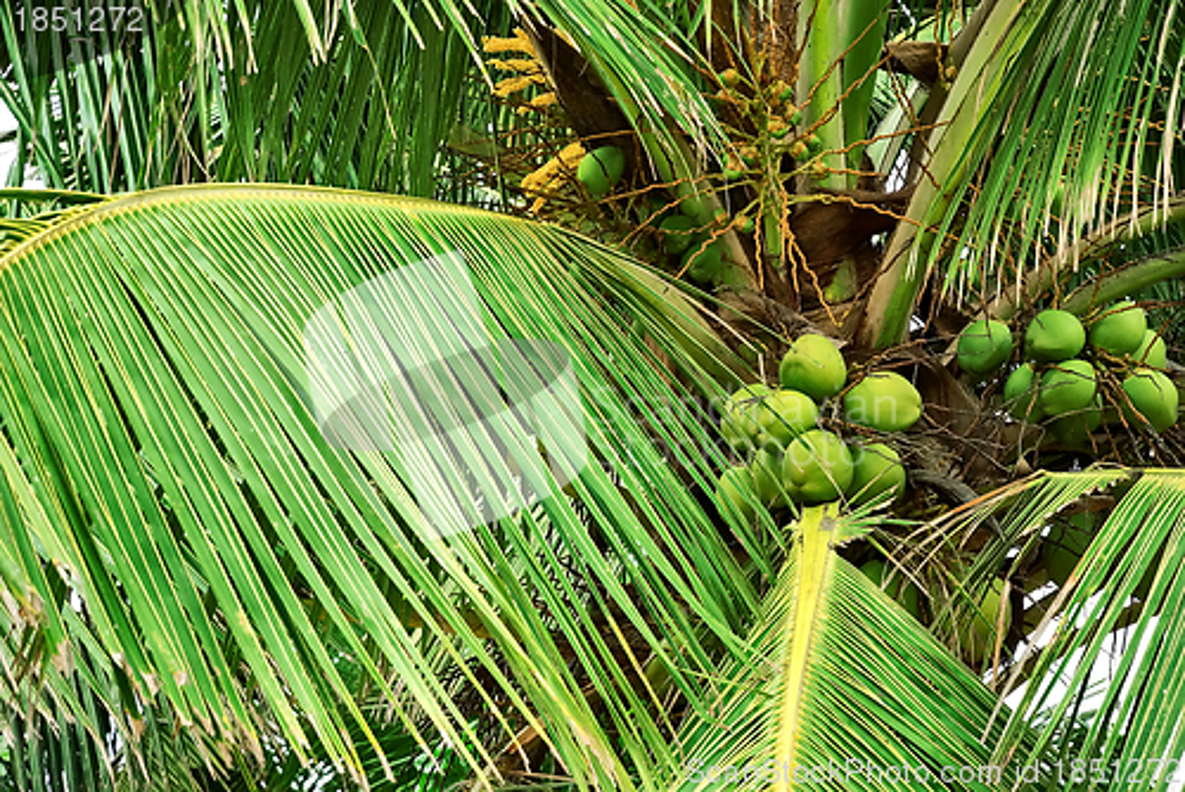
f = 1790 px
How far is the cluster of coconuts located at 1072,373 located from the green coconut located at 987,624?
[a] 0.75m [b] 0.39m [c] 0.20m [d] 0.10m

a

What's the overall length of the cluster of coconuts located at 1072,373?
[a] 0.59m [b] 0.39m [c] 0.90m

a

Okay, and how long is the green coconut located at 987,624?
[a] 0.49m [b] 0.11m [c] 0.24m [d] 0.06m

c

